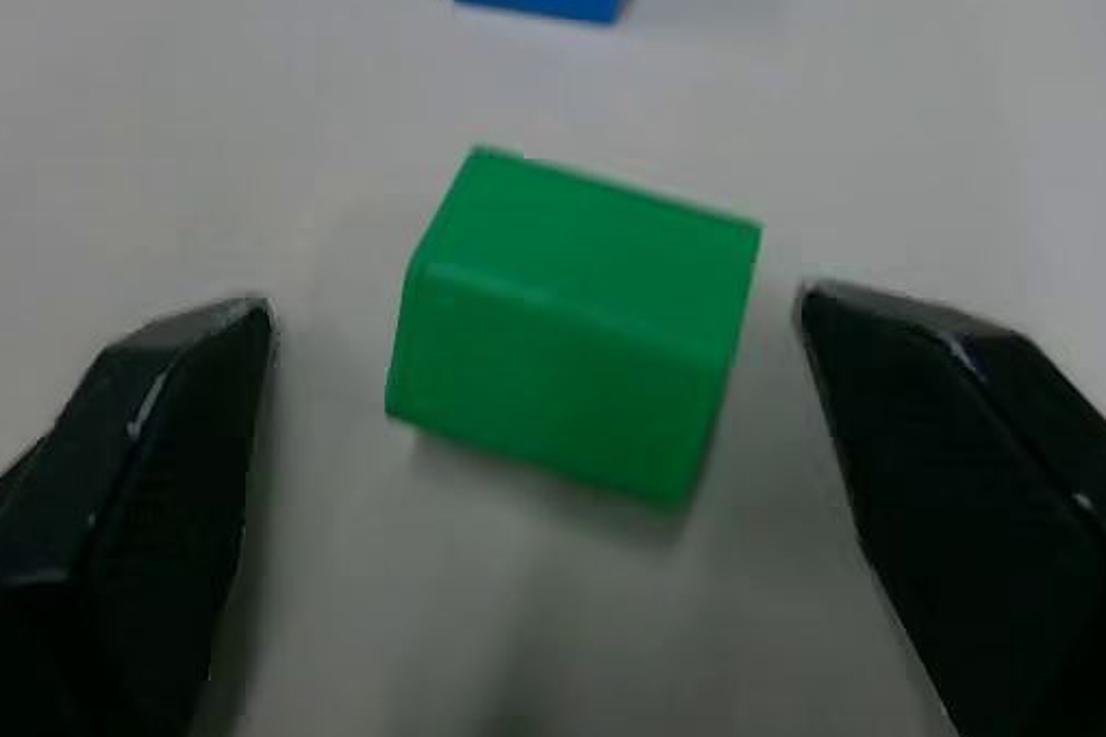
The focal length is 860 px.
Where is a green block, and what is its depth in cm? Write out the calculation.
Location: (572, 305)
Endpoints: (407, 280), (728, 368)
Size in pixels = sqrt((728 - 407)^2 + (368 - 280)^2) = 333 px
Physical size ≈ 3.0 cm
Distance = focal length * physical size / size in pixels = 860 * 3.0 / 333 = 7.7 cm
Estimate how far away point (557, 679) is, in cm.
8.1
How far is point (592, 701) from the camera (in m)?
0.08
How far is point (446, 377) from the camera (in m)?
0.08
